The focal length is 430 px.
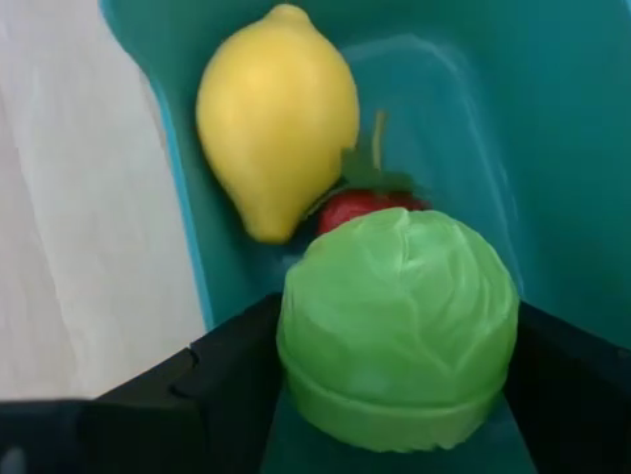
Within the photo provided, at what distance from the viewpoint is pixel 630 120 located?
82 millimetres

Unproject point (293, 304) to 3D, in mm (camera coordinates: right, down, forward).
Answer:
(-4, 12, 79)

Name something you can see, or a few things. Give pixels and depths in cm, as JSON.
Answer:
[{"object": "green ball", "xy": [397, 328], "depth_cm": 6.9}, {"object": "lemon", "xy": [279, 119], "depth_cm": 10.5}, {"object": "teal tub", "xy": [613, 198], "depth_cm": 9.0}]

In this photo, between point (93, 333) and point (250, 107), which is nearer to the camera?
point (250, 107)

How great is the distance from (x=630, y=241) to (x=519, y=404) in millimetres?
43

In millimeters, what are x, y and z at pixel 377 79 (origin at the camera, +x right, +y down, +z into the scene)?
(21, -52, 139)

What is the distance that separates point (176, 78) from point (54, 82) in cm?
7.3

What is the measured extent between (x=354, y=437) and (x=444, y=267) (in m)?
0.034

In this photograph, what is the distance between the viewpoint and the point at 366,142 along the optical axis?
136 millimetres

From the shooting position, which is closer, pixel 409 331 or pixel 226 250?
pixel 409 331

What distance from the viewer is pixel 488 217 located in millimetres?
128

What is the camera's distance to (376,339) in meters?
0.069

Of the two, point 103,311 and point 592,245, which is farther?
point 103,311

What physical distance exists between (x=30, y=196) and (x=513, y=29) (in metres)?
0.159

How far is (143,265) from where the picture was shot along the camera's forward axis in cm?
14.1

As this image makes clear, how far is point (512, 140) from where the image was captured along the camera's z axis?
0.405ft

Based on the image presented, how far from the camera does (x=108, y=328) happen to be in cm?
13.9

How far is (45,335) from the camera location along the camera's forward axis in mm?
141
